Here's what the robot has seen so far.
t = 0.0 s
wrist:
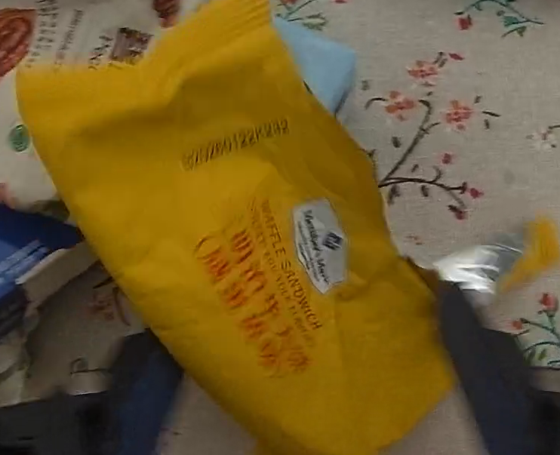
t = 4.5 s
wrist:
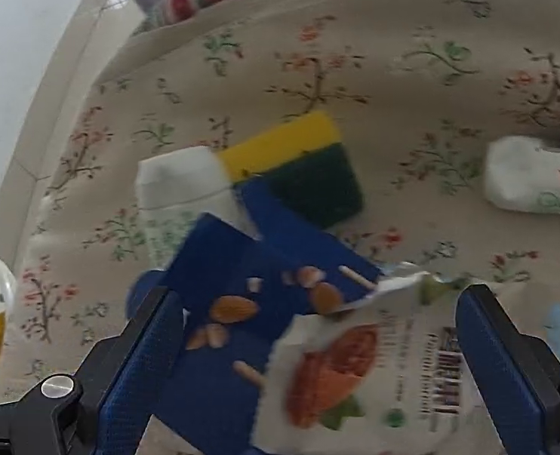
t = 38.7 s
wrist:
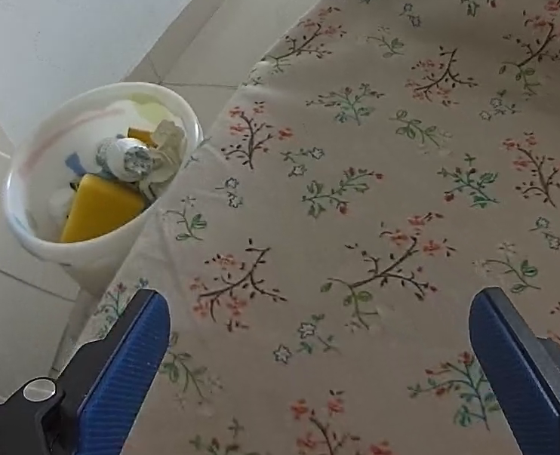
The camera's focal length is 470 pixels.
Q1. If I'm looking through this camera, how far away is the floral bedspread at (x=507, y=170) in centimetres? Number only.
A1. 28.0

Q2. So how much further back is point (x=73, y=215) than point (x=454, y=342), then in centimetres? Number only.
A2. 14.9

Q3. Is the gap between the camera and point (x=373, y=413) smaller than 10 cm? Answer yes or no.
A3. no

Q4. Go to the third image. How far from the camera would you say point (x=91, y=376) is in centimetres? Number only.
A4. 8.4

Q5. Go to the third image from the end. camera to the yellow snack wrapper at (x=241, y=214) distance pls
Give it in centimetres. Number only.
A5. 8.7

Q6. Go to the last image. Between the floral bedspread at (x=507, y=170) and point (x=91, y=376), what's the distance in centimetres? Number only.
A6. 27.9

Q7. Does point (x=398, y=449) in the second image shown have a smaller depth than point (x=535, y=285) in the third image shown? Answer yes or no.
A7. yes

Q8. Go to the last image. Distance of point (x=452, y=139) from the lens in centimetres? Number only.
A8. 30.2

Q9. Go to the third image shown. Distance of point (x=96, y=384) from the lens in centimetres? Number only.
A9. 8.2

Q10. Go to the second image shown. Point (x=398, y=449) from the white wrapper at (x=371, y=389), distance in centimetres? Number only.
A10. 2.4

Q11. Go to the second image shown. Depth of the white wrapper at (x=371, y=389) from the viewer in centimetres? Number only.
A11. 15.7

